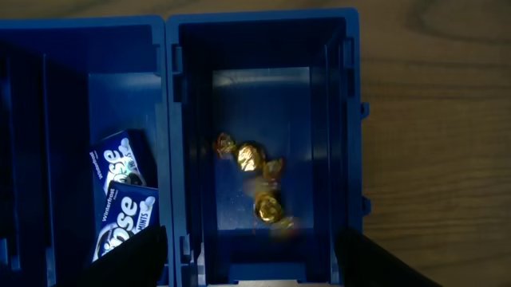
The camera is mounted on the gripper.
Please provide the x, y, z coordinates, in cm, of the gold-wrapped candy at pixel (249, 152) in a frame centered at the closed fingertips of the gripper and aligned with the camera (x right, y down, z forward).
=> -0.4, -2.5, 10.2
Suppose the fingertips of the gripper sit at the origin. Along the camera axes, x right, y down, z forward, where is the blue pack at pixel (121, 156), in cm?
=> -9.8, -2.3, 9.3
